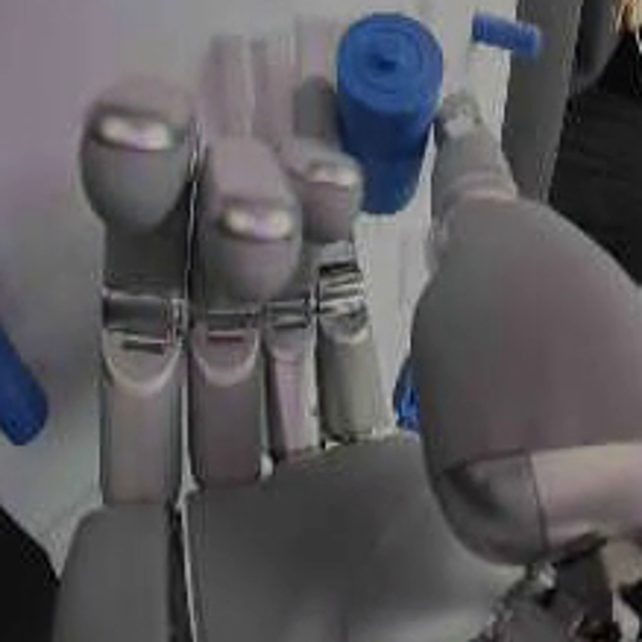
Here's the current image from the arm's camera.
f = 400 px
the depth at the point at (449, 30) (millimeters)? ~185 millimeters
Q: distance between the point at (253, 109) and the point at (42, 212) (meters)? ~0.072 meters
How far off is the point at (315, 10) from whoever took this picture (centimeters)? ~12.4 centimeters
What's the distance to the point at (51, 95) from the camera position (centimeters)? ~8.1 centimeters
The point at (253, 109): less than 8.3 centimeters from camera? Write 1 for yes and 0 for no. 0
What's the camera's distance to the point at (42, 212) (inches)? ~3.6 inches
